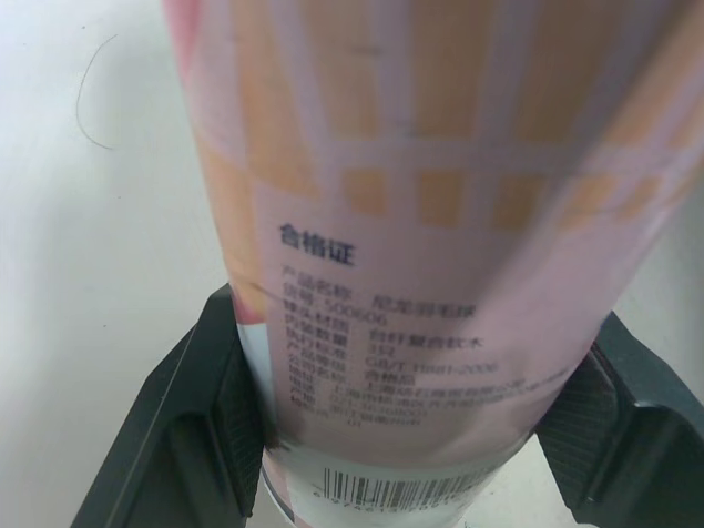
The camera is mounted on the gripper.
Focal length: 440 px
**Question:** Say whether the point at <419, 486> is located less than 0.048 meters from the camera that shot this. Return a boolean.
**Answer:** False

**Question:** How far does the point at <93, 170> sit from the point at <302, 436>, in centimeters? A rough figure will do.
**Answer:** 14 centimeters

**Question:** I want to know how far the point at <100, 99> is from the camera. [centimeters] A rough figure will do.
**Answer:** 17 centimeters

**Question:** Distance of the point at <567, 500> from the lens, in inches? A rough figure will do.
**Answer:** 3 inches

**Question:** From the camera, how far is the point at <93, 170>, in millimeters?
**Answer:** 157 millimeters

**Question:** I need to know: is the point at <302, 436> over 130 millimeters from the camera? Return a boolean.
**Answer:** False

